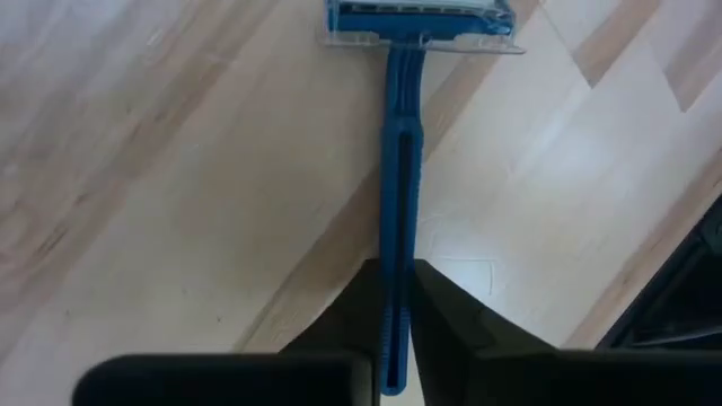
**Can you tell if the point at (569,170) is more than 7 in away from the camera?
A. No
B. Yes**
A.

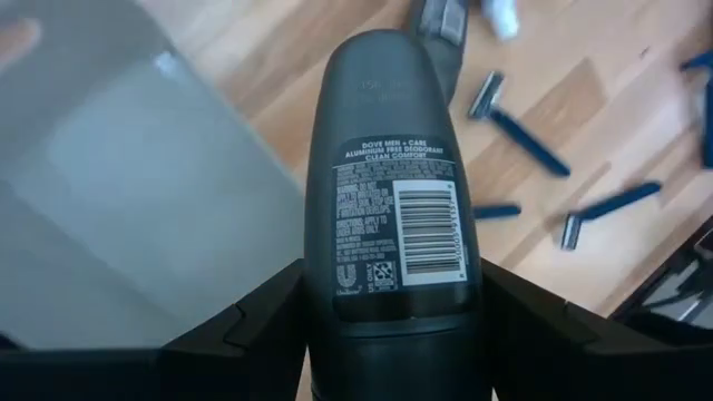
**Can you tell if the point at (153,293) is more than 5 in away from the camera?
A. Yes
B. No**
A.

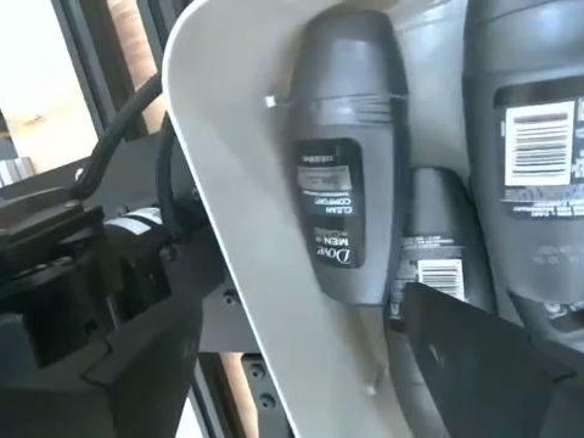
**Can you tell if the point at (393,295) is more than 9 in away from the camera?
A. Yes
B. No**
B.

